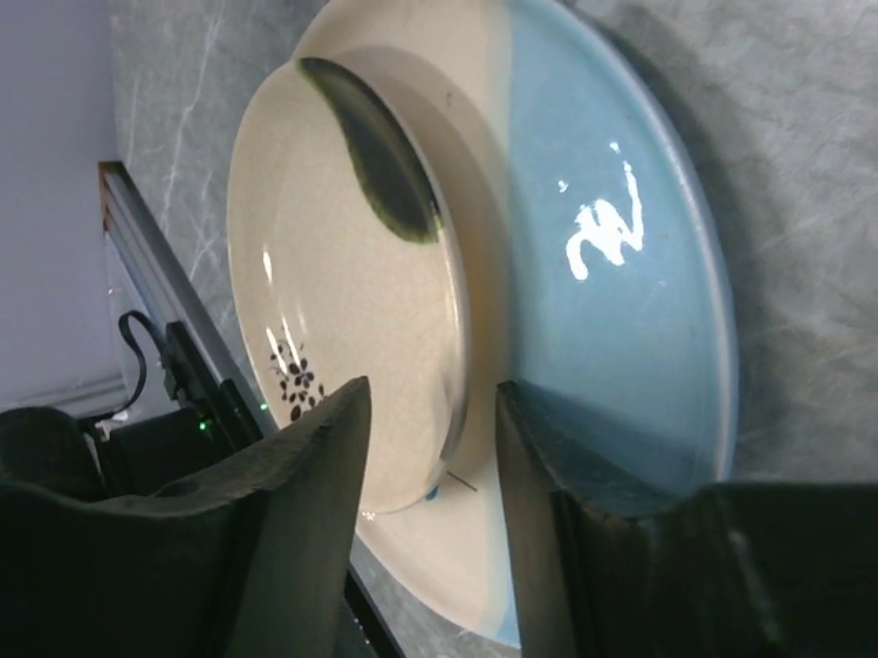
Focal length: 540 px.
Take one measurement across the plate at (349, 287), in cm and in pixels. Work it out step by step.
Physical size ≈ 14.3 cm
Edge pixels: (299, 61), (398, 509)
Apparent size = √((398 − 299)² + (509 − 61)²) = 459 px
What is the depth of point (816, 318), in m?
0.099
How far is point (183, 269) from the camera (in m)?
0.387
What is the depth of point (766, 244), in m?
0.103
